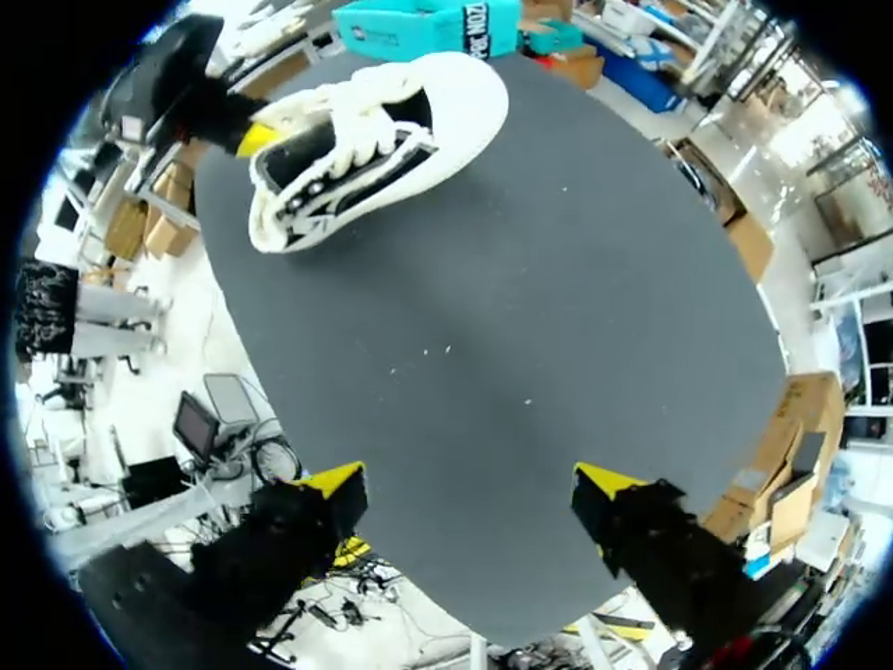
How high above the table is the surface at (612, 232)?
around 0.0 cm
